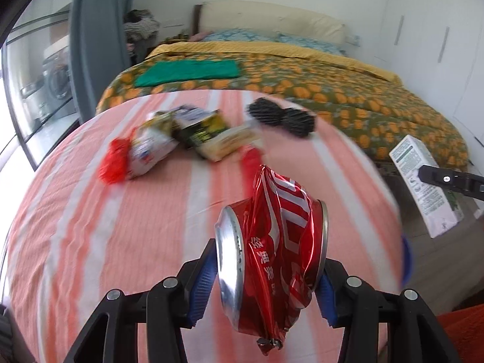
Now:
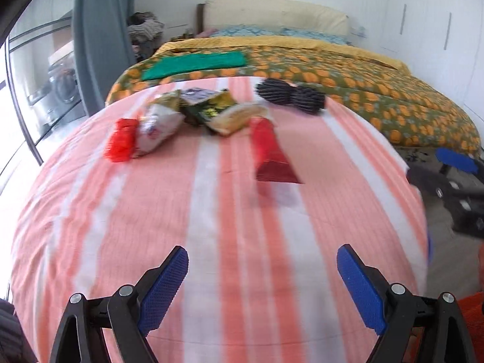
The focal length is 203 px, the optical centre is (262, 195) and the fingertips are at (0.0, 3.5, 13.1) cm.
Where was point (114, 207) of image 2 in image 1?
[112, 232]
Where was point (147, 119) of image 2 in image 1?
[140, 142]
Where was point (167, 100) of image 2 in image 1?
[160, 122]
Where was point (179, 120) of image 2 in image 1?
[172, 147]
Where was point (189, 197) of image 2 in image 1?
[183, 228]
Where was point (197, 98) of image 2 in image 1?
[189, 119]
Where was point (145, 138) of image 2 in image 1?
[139, 162]
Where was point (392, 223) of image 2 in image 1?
[369, 254]
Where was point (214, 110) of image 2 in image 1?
[206, 134]
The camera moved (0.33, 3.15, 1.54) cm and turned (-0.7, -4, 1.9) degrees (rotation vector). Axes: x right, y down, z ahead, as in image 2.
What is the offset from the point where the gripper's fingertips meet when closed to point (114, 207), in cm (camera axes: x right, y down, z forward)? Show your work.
Same point in image 1: (112, 232)
Lens distortion: too large to triangulate
Estimated depth: about 17.0 cm
Right of the camera: about -15.5 cm
Down from the camera: about 1.2 cm
Offset = (right, down, depth) - fingertips = (-15.5, 1.2, 17.0) - (0.0, 3.5, 13.1) = (-15.5, -2.3, 3.9) cm
Between the fingers? no
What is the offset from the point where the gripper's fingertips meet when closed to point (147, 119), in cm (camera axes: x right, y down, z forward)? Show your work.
Same point in image 1: (140, 142)
Lens distortion: too large to triangulate
Estimated depth: about 21.1 cm
Right of the camera: about -14.6 cm
Down from the camera: about -9.6 cm
Offset = (right, down, depth) - fingertips = (-14.6, -9.6, 21.1) - (0.0, 3.5, 13.1) = (-14.6, -13.1, 8.0) cm
Between the fingers? no
